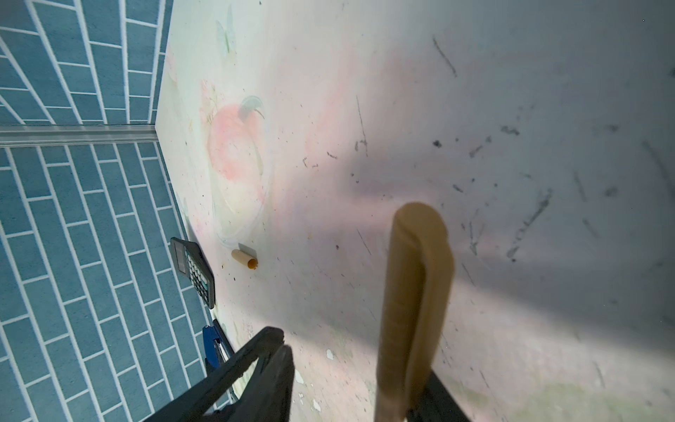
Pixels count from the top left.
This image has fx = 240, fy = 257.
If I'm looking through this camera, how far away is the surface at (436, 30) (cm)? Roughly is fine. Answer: 9
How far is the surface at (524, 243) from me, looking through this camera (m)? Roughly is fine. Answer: 0.09
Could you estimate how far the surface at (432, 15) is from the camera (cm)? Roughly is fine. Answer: 9
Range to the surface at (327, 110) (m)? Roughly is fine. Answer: 0.15
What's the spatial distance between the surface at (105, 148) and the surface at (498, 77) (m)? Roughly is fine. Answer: 0.81
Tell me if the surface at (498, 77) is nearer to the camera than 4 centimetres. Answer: nope
